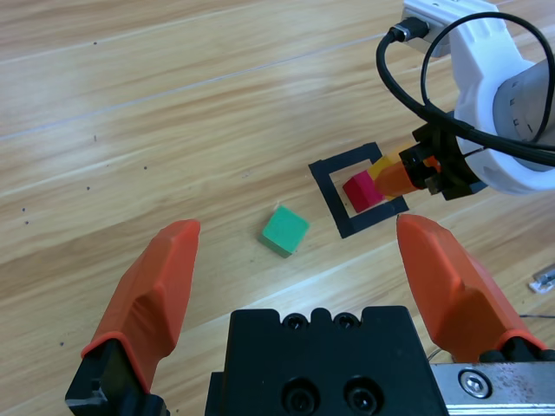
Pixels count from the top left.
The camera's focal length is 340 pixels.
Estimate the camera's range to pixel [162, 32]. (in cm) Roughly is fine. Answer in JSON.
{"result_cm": 46}
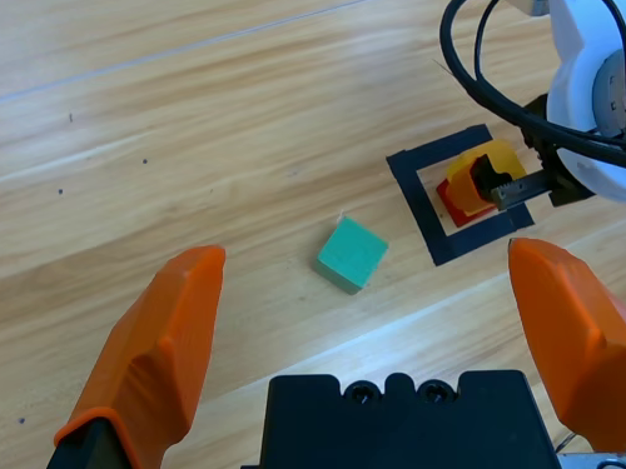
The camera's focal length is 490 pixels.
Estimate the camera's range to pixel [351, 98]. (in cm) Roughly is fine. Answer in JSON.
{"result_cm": 43}
